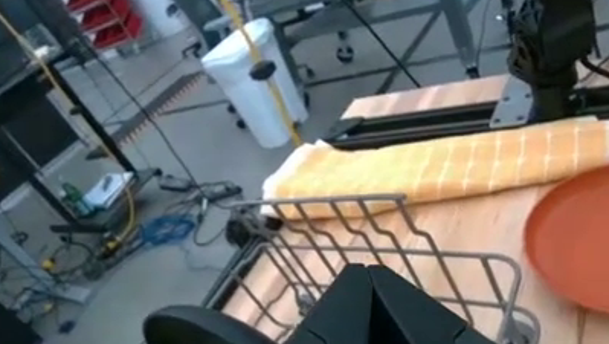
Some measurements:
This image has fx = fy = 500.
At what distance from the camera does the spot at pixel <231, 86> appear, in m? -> Approximately 2.844 m.
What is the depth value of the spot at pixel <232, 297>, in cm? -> Approximately 68.4 cm.
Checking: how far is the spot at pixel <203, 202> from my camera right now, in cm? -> Approximately 285.8 cm.
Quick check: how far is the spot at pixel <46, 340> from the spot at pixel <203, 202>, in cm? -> Approximately 104.9 cm.
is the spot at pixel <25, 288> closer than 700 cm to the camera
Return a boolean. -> True
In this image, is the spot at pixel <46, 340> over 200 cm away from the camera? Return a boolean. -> True
